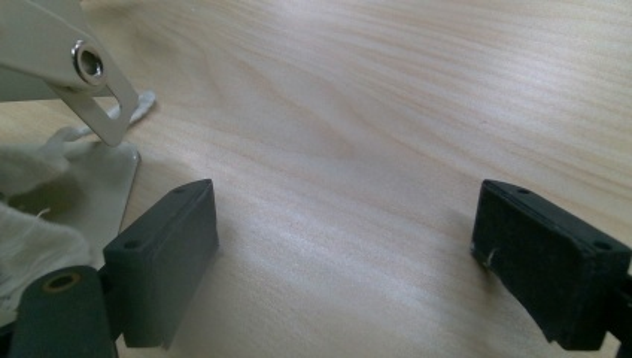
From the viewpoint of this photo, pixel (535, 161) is 115 mm away.
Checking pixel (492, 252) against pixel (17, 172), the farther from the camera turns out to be pixel (17, 172).
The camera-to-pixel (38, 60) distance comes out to 72 mm.
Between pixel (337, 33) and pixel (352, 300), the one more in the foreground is pixel (352, 300).
